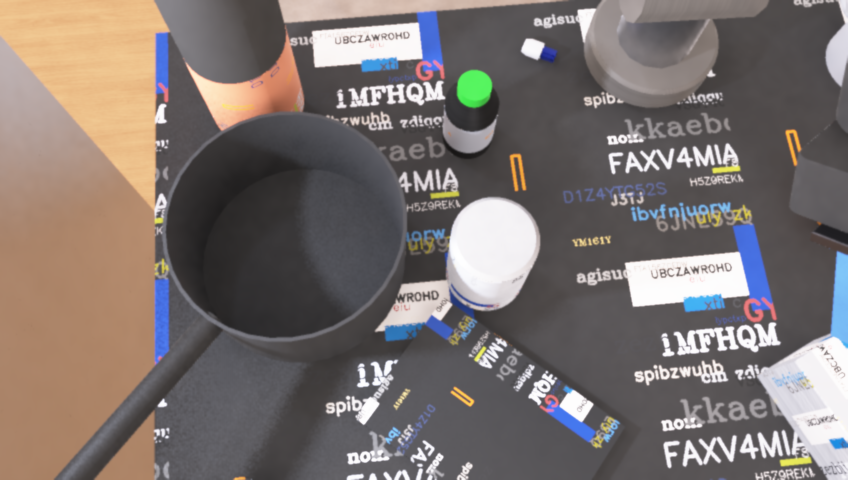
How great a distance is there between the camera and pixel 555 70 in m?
0.834

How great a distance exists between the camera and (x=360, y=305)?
29.48 inches

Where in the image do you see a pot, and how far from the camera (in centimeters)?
[272,254], 76.3 centimeters

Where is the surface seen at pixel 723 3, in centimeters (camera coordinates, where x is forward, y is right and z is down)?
(67.8, 25.3, -20.0)

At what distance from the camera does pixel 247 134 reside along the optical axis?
0.702 m

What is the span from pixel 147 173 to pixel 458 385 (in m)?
1.204

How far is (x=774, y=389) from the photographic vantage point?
0.719 meters

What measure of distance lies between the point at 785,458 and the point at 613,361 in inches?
6.73

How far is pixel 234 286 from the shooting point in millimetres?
753

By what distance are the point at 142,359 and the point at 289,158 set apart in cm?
58.6

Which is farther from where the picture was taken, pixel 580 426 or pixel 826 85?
pixel 826 85

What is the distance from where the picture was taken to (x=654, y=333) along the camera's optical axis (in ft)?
2.457

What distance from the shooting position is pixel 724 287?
764 mm

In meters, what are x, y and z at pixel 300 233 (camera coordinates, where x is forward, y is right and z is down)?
(0.770, -0.119, -0.006)

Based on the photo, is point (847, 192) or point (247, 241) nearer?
point (847, 192)

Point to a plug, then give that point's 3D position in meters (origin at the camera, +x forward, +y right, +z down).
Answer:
(538, 50), at (0.828, 0.118, -0.196)

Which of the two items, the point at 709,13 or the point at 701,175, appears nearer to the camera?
the point at 709,13

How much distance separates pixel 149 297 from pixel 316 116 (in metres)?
0.701

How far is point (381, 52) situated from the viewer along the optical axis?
0.838 meters
